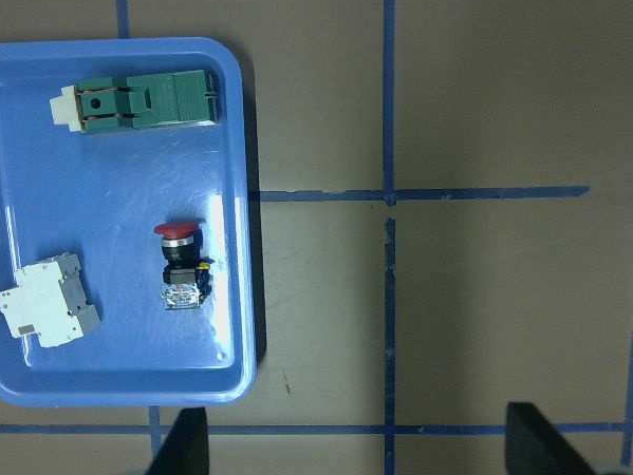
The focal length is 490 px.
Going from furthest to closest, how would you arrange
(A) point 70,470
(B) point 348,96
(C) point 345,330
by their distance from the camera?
1. (A) point 70,470
2. (C) point 345,330
3. (B) point 348,96

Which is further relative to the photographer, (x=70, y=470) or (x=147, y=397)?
(x=70, y=470)

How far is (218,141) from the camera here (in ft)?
1.491

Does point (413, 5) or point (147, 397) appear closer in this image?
point (413, 5)

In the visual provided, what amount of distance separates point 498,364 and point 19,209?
19.30 inches

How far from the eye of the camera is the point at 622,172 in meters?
0.453

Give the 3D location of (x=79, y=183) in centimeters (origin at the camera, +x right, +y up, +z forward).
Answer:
(-22.4, 5.2, 46.4)

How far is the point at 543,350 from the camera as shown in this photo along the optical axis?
48.2cm

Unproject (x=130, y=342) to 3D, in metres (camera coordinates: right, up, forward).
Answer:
(-0.186, -0.105, 0.489)

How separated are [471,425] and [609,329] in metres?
0.164

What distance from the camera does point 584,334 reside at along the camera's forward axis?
478mm

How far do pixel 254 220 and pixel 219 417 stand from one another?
208mm

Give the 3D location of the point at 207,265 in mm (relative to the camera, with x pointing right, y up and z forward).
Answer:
(-103, -27, 465)

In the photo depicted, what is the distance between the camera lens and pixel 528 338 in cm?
48.0

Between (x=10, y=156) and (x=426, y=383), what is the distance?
45.9 centimetres

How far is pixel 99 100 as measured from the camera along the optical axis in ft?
1.367

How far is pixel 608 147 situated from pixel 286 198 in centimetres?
29.9

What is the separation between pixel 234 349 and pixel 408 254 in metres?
0.196

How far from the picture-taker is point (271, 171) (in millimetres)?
459

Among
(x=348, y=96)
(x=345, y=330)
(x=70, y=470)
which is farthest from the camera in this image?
(x=70, y=470)

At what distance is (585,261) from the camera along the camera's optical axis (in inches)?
18.38

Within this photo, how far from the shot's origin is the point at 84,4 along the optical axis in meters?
0.439
